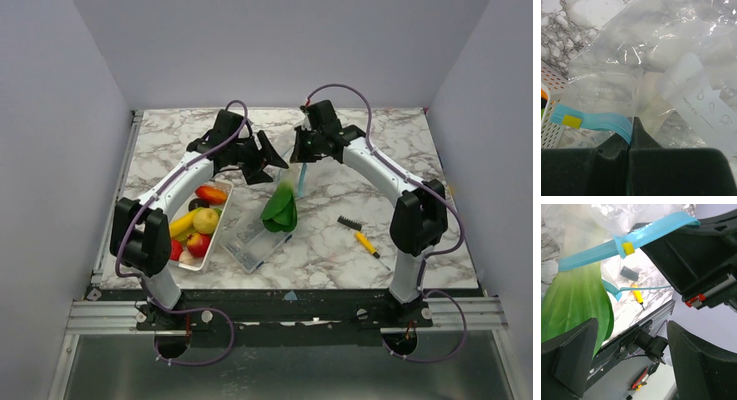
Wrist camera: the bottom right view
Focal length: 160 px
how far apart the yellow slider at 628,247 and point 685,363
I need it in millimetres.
79

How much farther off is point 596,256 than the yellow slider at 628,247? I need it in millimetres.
29

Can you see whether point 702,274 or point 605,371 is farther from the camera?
point 605,371

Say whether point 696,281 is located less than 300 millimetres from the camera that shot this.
yes

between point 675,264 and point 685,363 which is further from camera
point 675,264

